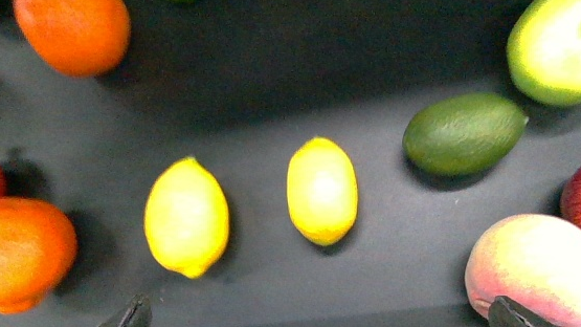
If the hand sits mid-frame, which side of it, right or left, has less room to spare because of the avocado?
=> right
If this picture were rotated 90 degrees clockwise, which of the green apple or the peach would be further left?
=> the peach
To place a caption next to the green apple inside the gap between the green apple and the gripper, should it sit to the left or right of the green apple?
=> left
Drawing a vertical divider line midway between the green apple and the avocado, which side of it is the green apple on, right or left?
=> right
In a horizontally flipped, selfie-style version of this photo, is the peach on the left or right?
=> left
Hit the peach sideways toward the nearest side edge of the frame. Which way is that, left or right?
=> right
